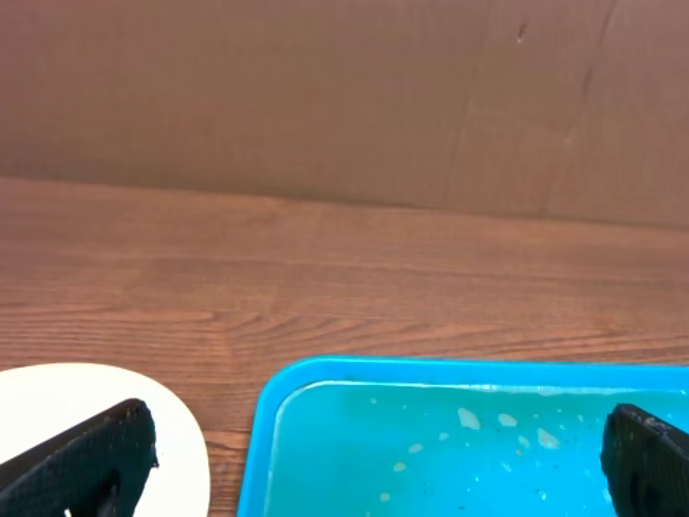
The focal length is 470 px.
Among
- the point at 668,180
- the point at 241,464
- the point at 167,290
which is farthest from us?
the point at 668,180

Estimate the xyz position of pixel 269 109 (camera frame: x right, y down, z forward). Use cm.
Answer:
(-8.9, -17.8, 56.8)

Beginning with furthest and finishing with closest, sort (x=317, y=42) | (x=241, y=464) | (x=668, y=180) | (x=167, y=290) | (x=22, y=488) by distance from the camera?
(x=668, y=180) → (x=317, y=42) → (x=167, y=290) → (x=241, y=464) → (x=22, y=488)

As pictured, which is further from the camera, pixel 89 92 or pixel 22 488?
pixel 89 92

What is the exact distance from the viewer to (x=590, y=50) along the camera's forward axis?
0.527 m

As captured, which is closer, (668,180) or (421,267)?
(421,267)

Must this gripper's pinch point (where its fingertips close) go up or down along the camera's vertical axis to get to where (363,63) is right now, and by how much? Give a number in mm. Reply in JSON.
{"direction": "up", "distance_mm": 259}

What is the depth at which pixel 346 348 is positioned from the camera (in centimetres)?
37.5

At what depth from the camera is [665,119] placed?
0.570 metres

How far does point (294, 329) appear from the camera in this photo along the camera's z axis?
39.1cm

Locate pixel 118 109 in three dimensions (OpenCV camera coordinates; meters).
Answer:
(-0.267, -0.176, 0.571)

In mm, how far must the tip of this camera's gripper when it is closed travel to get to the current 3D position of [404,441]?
217

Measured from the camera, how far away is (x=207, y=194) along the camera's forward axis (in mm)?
617

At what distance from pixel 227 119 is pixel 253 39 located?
0.099 m

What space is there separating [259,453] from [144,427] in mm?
192

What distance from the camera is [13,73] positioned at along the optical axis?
21.82 inches

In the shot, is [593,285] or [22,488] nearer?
[22,488]

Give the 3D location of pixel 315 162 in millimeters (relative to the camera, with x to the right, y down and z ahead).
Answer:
(-36, -122, 602)

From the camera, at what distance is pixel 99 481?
0.081m

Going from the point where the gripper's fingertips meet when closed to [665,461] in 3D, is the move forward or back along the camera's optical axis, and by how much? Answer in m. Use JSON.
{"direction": "back", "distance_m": 0.023}

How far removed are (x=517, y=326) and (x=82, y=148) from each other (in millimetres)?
549

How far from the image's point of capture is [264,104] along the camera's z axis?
565 mm

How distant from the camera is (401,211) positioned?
0.617 metres

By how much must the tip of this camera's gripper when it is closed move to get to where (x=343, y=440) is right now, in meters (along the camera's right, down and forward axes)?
(-0.006, 0.079, 0.196)

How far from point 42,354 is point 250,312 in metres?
0.150

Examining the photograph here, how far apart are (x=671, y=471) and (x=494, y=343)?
0.331m

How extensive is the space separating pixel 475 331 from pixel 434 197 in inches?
10.42
